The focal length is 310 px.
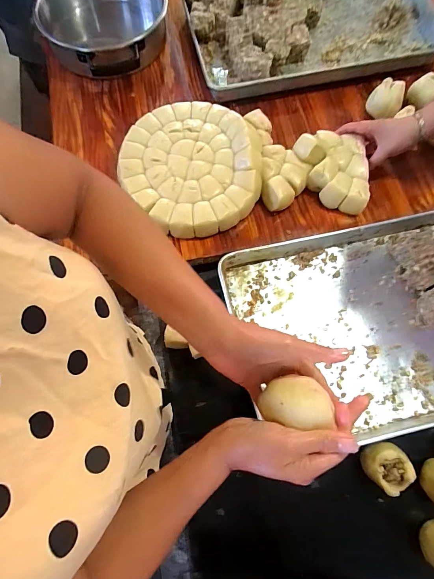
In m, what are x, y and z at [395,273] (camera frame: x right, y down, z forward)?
(0.382, -0.029, 0.694)

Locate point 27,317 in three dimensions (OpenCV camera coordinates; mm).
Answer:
(-129, 20, 205)

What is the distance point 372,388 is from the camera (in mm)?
589

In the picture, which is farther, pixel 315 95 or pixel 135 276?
pixel 315 95

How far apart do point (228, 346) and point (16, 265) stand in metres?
0.186

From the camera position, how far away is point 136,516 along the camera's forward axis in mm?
275

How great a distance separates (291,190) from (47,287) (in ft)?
1.908

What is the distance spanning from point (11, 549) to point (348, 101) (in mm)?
1054

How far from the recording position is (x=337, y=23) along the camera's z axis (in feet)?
3.175

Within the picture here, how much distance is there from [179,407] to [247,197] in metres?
0.448

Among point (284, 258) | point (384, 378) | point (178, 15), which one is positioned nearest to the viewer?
point (384, 378)

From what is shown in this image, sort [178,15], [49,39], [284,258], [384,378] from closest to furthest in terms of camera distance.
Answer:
[384,378]
[284,258]
[49,39]
[178,15]

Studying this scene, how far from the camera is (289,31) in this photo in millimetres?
859

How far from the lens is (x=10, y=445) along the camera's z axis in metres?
0.187

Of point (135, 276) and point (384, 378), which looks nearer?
point (135, 276)

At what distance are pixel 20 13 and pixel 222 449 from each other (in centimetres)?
148.1

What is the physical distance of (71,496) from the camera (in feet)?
0.636

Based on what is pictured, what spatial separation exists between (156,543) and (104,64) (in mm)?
964

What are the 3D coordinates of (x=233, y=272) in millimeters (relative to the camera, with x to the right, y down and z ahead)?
(33, -31, 669)

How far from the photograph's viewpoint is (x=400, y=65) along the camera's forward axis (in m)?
0.854

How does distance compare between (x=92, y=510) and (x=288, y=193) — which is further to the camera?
(x=288, y=193)

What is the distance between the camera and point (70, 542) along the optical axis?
171 mm

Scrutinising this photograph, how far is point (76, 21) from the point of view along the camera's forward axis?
3.077ft
